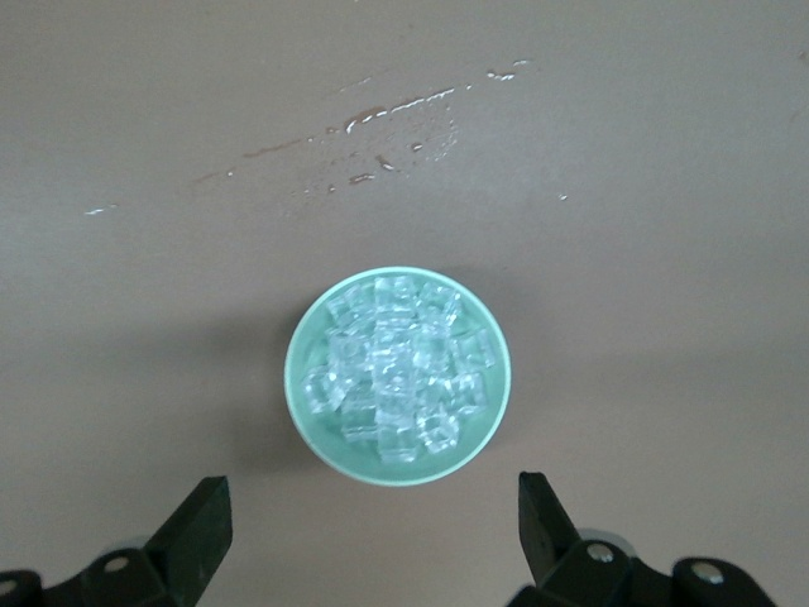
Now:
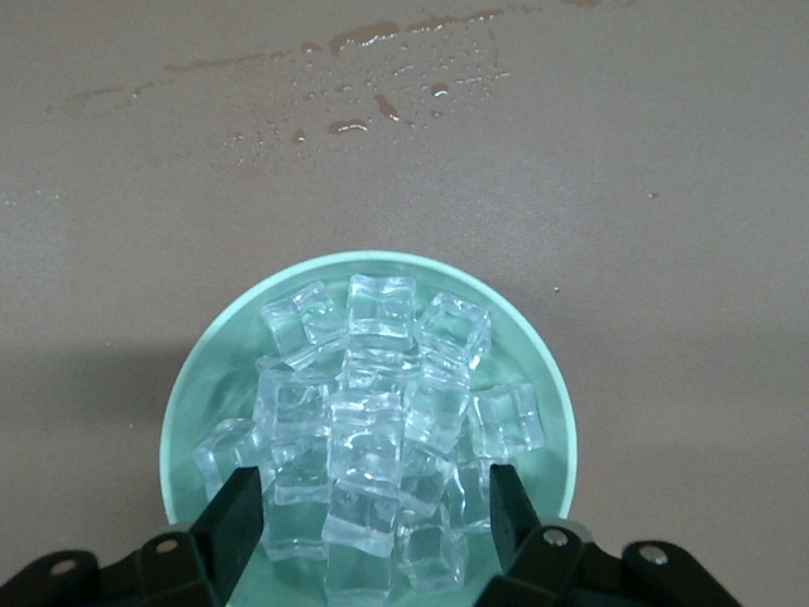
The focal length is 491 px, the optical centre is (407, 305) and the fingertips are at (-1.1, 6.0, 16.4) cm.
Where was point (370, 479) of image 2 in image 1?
[398, 390]
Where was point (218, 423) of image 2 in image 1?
[309, 369]
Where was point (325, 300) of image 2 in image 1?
[362, 294]
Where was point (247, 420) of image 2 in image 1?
[325, 366]
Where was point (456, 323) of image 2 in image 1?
[439, 298]
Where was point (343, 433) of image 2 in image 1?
[380, 367]
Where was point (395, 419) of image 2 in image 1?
[408, 357]
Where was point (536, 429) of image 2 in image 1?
[490, 355]
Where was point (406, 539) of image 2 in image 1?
[422, 423]
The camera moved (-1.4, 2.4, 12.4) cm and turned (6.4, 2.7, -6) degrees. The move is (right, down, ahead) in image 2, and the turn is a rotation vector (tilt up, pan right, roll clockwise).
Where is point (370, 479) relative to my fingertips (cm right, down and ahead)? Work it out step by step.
Same point in image 1: (398, 390)
Lens distortion: small
With the camera's turn undone = (398, 390) rotated by (-6.4, -2.7, 6) degrees = (362, 445)
Disparity in y = 445 - 479 = -34 px
Pixels from centre = 445 - 305 = 140 px
Depth = (focal length * move down - pixels from centre * move ahead) / disparity = (491 * 2.4 - 140 * 12.4) / (-34) = (1178.4 - 1736) / (-34) = -557.6 / (-34) = 16.4 cm
Right of the camera = (x - centre x) * depth / focal length = (370 - 407) * 16.4 / 491 = -1.2 cm
Down from the camera = (y - centre y) * depth / focal length = (479 - 305) * 16.4 / 491 = 5.8 cm
From the fingertips = (right, down, depth) - fingertips = (-1.2, 5.8, 16.4) - (-1.1, 6.0, 16.4) = (-0.1, -0.2, 0.0) cm
Between the fingers? yes
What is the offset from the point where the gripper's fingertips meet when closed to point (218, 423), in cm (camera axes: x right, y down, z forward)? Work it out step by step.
Same point in image 1: (309, 369)
Lens distortion: small
With the camera's turn undone = (309, 369) rotated by (-6.4, -2.7, 6) degrees = (273, 415)
Disparity in x = 273 - 218 = 55 px
Pixels from centre = 273 - 407 = -134 px
Depth = (focal length * move right - pixels from centre * move ahead) / disparity = (491 * (-1.4) - (-134) * 12.4) / 55 = (-687.4 - (-1661.6)) / 55 = 974.2 / 55 = 17.7 cm
Right of the camera = (x - centre x) * depth / focal length = (218 - 407) * 17.7 / 491 = -6.8 cm
Down from the camera = (y - centre y) * depth / focal length = (423 - 305) * 17.7 / 491 = 4.3 cm
From the fingertips = (right, down, depth) - fingertips = (-6.8, 4.3, 17.7) - (-1.1, 6.0, 16.4) = (-5.7, -1.7, 1.3) cm
Between the fingers? no
